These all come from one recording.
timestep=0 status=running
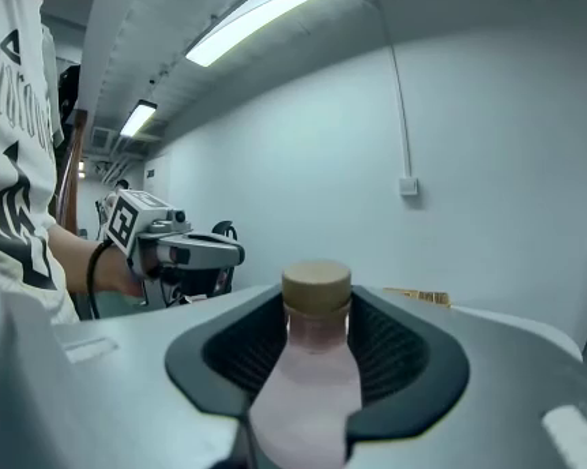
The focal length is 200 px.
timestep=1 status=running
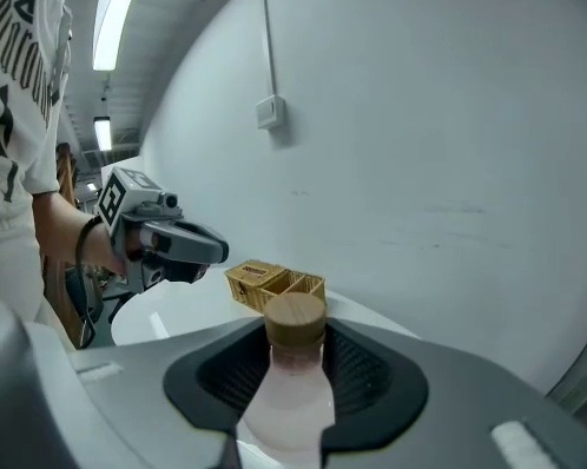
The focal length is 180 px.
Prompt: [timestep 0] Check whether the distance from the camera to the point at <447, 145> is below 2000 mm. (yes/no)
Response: yes

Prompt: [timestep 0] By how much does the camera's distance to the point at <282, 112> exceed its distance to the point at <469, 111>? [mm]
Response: approximately 699 mm

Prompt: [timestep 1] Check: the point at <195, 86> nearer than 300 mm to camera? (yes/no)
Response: no

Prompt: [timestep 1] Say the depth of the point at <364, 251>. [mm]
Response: approximately 474 mm

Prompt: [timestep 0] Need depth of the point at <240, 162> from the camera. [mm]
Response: approximately 1702 mm

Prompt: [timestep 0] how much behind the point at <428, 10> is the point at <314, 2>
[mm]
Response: approximately 235 mm

